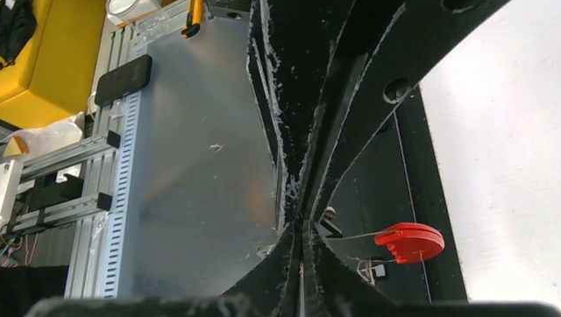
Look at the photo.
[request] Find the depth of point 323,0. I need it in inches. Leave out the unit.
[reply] 3.5
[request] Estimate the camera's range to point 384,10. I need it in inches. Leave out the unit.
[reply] 3.7
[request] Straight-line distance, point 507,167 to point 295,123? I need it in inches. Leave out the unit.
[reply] 14.4
